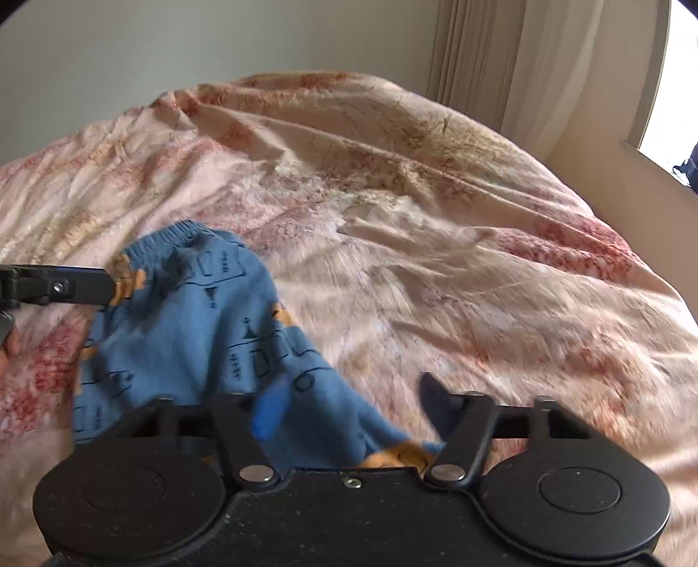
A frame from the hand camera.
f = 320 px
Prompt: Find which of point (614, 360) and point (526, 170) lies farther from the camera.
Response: point (526, 170)

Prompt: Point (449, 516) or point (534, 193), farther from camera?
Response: point (534, 193)

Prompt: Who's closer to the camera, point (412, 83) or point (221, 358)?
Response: point (221, 358)

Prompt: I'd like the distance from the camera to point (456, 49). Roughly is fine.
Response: 56in

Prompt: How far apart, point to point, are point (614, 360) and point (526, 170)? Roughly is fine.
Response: 10in

